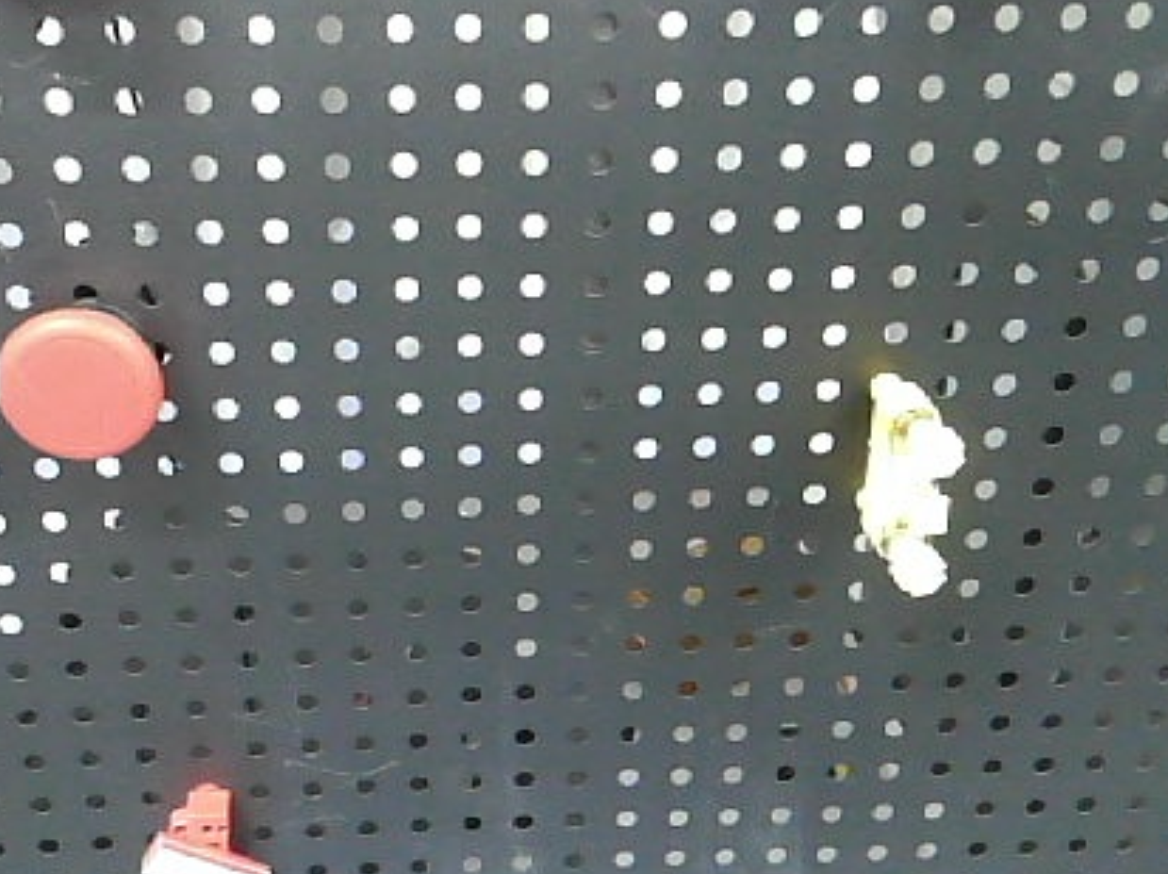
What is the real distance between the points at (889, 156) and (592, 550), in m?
0.13
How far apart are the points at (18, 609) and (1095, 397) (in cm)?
29.8
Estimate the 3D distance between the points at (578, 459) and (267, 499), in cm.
8.4
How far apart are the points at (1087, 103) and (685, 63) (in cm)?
10.0
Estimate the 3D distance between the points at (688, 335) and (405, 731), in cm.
14.4
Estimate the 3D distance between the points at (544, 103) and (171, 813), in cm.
23.4
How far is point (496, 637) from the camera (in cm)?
39.8
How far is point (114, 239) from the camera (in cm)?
33.7
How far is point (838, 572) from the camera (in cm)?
39.3
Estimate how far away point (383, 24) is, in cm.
32.0
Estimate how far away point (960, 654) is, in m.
0.41
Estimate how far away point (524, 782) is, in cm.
42.0
